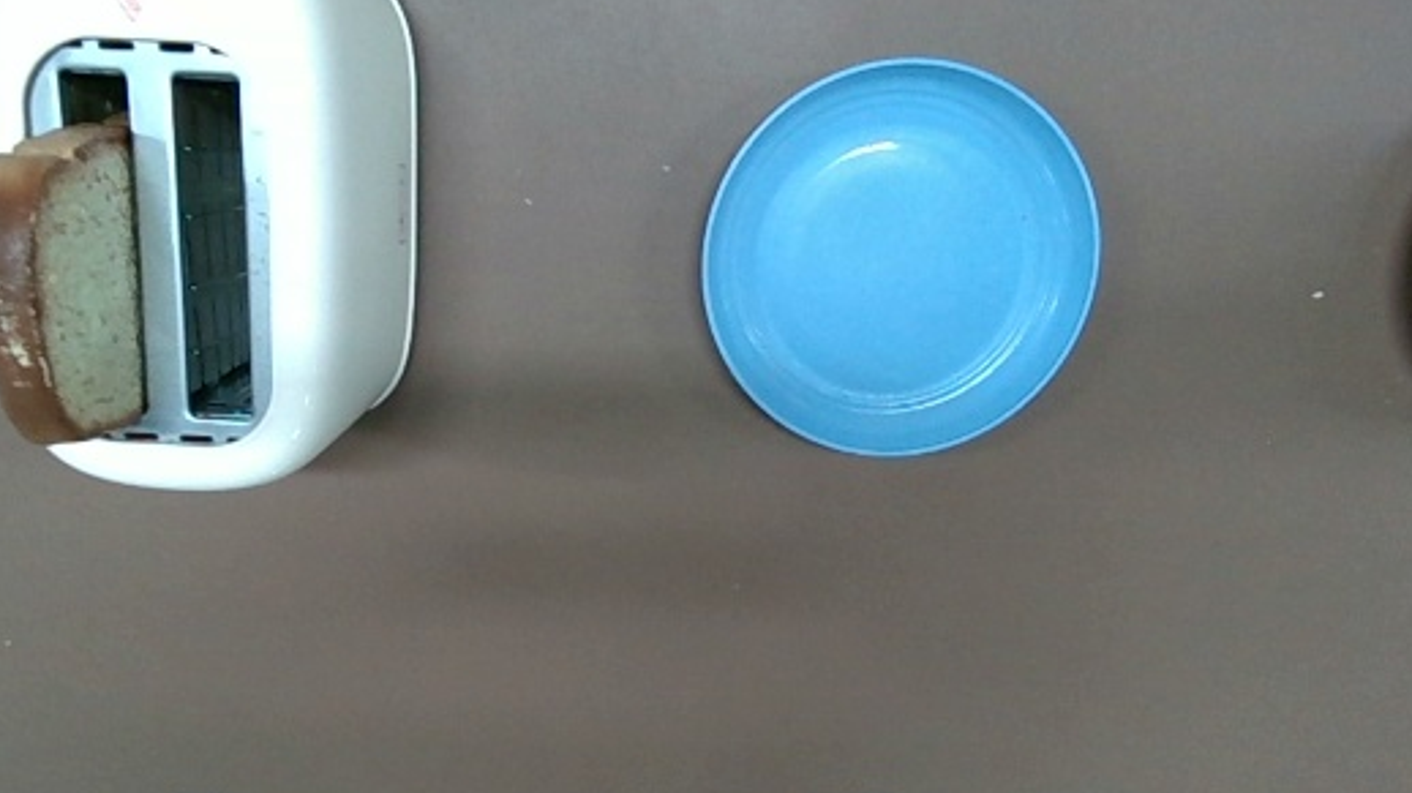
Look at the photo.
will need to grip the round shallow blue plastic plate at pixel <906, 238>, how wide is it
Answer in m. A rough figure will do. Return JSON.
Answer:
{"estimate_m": 0.20}
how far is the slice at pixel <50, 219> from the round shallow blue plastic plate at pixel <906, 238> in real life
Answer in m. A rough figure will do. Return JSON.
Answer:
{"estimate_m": 0.39}
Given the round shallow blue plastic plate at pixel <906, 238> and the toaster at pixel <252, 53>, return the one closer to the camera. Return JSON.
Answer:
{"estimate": "toaster"}
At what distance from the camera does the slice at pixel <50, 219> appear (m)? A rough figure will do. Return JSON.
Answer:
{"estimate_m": 0.33}
